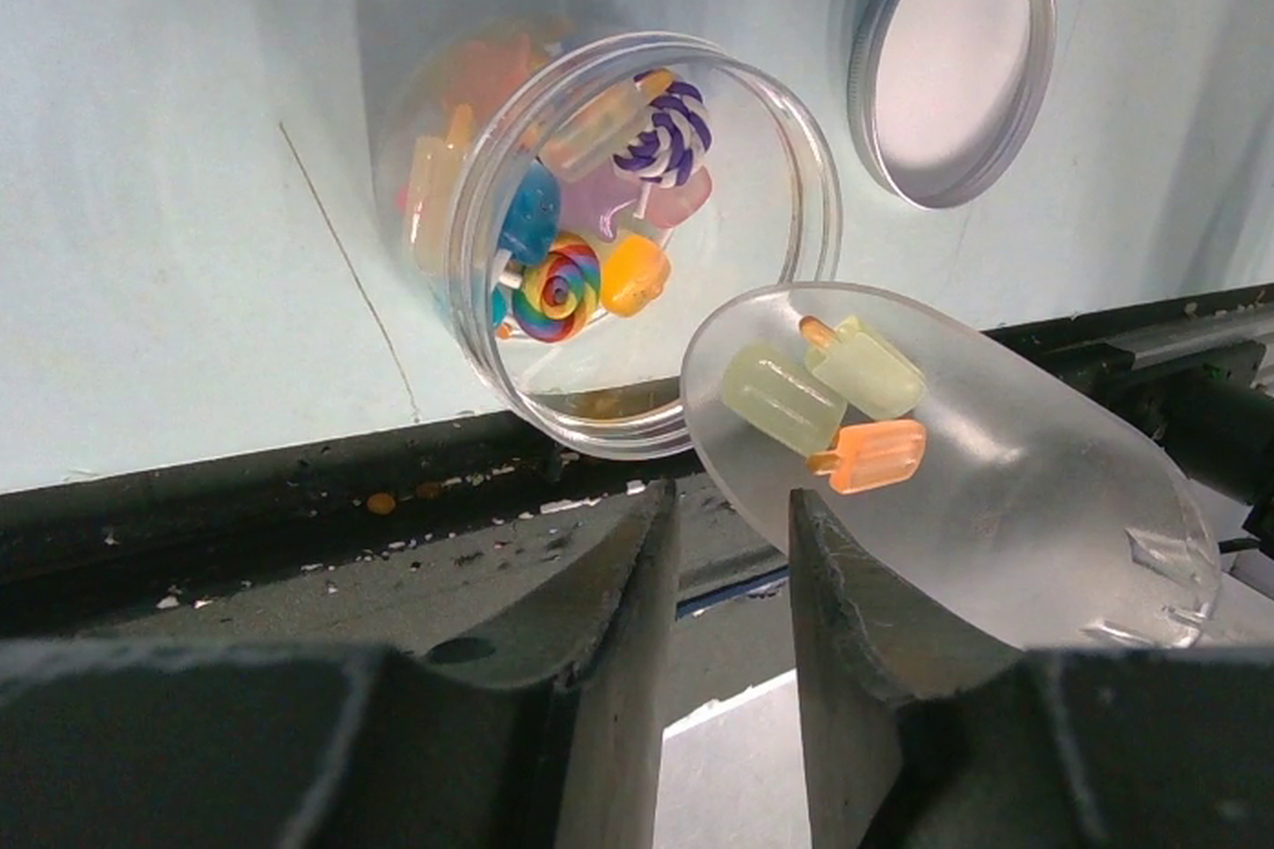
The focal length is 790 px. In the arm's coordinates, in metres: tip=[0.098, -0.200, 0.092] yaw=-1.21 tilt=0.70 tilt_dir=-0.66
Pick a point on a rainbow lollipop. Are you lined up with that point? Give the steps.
Rainbow lollipop: pixel (555, 300)
Going straight down, the gripper lands at: (647, 436)
Offset right in the image ≈ 0.000 m
Offset up in the image ≈ 0.017 m
Image right, in the arm's axes = (cos(yaw), sin(yaw)) = (cos(-1.21), sin(-1.21)) = (0.353, -0.936)
Image up, in the arm's axes = (-sin(yaw), cos(yaw)) = (0.936, 0.353)
Move = offset right · image right + offset up · image up = 0.000 · (0.353, -0.936) + 0.017 · (0.936, 0.353) = (0.016, 0.006) m
New position = tip + move = (0.098, -0.200) + (0.016, 0.006) = (0.114, -0.194) m
Length of the move = √(0.016² + 0.006²) = 0.017 m
Lined up (within 0.02 m)? 0.017 < 0.02, so yes
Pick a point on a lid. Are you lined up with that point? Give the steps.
Lid: pixel (953, 44)
Going straight down, the gripper lands at: (647, 436)
Offset right in the image ≈ 0.150 m
Offset up in the image ≈ 0.065 m
Image right, in the arm's axes = (cos(yaw), sin(yaw)) = (cos(-1.21), sin(-1.21)) = (0.353, -0.936)
Image up, in the arm's axes = (-sin(yaw), cos(yaw)) = (0.936, 0.353)
Move = offset right · image right + offset up · image up = 0.150 · (0.353, -0.936) + 0.065 · (0.936, 0.353) = (0.114, -0.117) m
New position = tip + move = (0.098, -0.200) + (0.114, -0.117) = (0.212, -0.317) m
Length of the move = √(0.114² + (-0.117)²) = 0.163 m
Lined up (within 0.02 m)? 0.163 ≥ 0.02, so no
